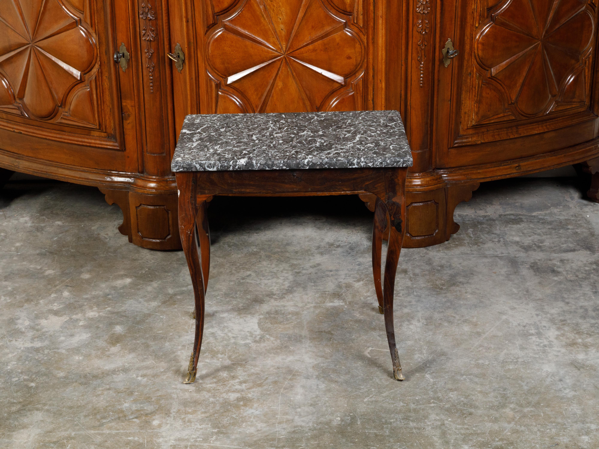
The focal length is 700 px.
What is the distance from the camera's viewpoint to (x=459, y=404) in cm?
201

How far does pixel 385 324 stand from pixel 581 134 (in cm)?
165

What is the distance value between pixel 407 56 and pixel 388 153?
1001 mm

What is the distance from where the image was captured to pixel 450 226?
10.2 feet

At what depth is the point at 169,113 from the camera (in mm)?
2908

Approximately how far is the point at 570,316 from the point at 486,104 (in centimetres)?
97

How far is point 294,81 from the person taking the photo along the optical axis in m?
2.85

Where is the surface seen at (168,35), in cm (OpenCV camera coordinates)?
(-52, -75, 279)

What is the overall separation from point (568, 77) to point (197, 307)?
200cm

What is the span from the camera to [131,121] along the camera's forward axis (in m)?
2.94

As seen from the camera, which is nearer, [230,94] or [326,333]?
[326,333]

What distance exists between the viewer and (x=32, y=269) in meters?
2.89

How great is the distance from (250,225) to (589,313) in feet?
5.03

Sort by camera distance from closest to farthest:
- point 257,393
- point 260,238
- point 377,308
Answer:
point 257,393 → point 377,308 → point 260,238

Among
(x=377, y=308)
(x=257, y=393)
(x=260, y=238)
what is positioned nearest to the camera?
(x=257, y=393)

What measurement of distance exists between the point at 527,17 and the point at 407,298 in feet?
4.15

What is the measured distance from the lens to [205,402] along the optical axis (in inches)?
80.9

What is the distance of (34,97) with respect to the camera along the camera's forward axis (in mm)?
3051

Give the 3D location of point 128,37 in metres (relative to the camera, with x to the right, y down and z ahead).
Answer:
(-0.69, -0.75, 2.81)

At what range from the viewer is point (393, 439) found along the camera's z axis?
1875 mm

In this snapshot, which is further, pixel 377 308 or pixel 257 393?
pixel 377 308

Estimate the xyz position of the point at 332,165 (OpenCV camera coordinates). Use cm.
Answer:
(9, -16, 191)

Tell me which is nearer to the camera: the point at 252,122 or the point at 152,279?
the point at 252,122
